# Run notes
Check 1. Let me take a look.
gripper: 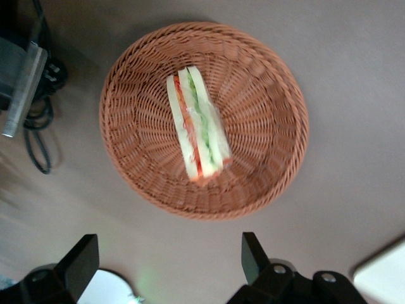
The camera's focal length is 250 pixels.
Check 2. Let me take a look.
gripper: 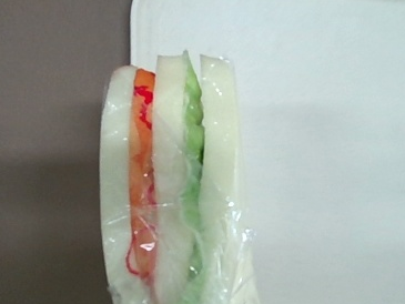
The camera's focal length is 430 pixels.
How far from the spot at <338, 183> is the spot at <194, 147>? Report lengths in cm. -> 20.1
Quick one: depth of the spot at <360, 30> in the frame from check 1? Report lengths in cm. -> 30.1
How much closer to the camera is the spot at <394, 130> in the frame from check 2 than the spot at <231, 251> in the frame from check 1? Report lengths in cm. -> 20.8
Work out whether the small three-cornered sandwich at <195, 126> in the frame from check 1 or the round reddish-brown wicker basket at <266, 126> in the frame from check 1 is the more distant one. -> round reddish-brown wicker basket
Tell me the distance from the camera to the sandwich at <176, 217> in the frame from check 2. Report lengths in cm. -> 12.4
